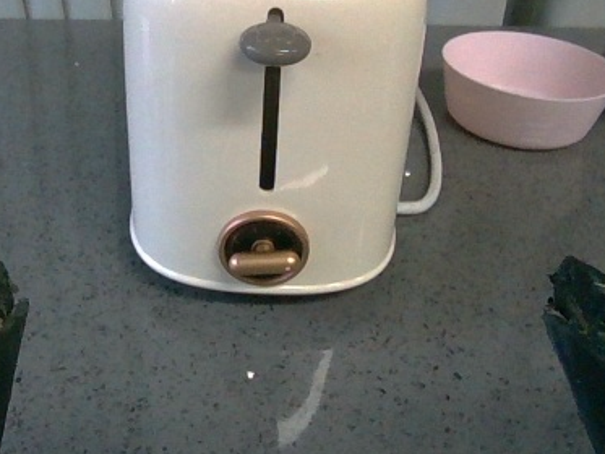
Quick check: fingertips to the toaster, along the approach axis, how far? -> Depth-wise, along the approach, the toaster lies in front of the fingers by 12.2cm.
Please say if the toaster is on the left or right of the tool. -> The toaster lies to the gripper's right.
